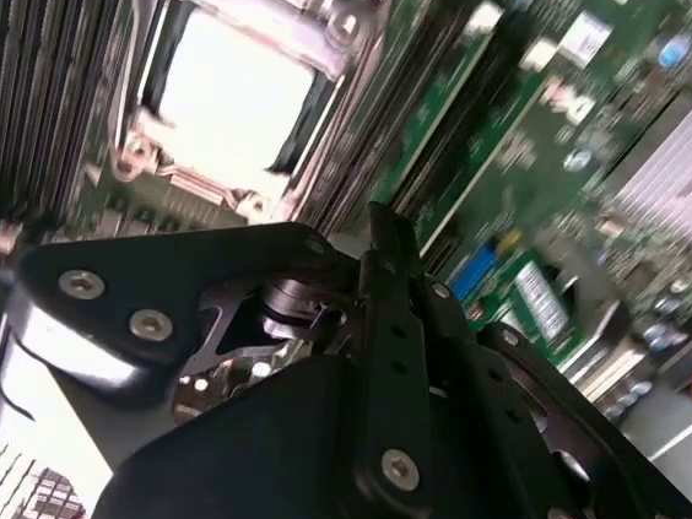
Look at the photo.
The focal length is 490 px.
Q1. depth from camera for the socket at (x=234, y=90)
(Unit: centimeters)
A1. The socket at (x=234, y=90) sits about 16.2 centimeters away.

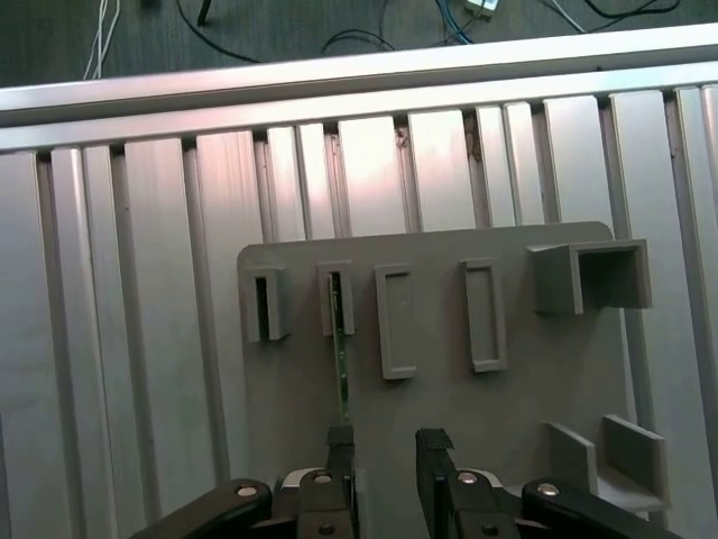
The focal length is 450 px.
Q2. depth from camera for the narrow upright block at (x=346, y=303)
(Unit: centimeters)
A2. The narrow upright block at (x=346, y=303) sits about 21.6 centimeters away.

